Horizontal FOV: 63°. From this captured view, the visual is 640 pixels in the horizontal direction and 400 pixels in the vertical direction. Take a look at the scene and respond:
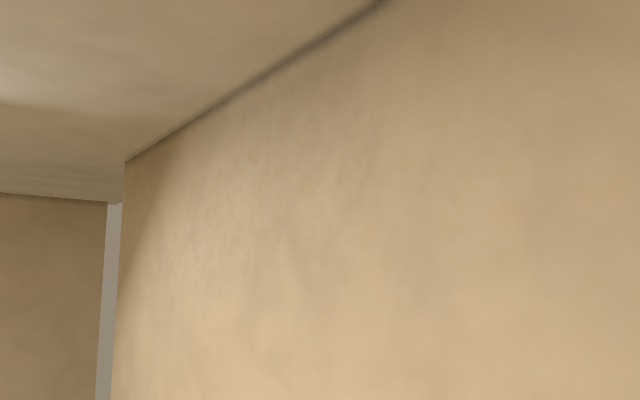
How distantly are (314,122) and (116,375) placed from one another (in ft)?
6.282

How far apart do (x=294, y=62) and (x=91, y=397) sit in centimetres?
358.0

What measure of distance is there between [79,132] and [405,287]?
5.867ft

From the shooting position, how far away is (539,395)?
0.805 m

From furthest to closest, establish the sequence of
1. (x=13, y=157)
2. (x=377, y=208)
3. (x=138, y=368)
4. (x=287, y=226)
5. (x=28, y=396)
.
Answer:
(x=28, y=396) > (x=13, y=157) > (x=138, y=368) > (x=287, y=226) > (x=377, y=208)

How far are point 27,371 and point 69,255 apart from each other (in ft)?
2.865

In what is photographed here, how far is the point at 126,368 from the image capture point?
8.142ft

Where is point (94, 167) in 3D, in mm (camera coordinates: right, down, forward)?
(-1287, -185, 2972)

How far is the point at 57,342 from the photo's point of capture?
12.846ft

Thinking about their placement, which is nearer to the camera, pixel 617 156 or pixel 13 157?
pixel 617 156

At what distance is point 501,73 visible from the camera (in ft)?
3.009

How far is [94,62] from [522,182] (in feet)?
4.171

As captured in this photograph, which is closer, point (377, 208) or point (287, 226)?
point (377, 208)

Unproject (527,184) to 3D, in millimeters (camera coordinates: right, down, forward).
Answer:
(341, -25, 856)

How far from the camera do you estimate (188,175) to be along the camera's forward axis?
2.071m

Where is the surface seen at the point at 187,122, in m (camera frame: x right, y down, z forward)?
(-0.541, -0.316, 2.124)

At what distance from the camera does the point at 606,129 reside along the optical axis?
29.94 inches

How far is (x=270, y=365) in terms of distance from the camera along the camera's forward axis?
56.84 inches

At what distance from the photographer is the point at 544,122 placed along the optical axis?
84.1 cm

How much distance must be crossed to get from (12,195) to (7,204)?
7.5 centimetres

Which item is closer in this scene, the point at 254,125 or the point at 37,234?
the point at 254,125

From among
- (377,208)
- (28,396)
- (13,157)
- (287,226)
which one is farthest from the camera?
(28,396)

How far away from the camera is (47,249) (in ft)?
12.970
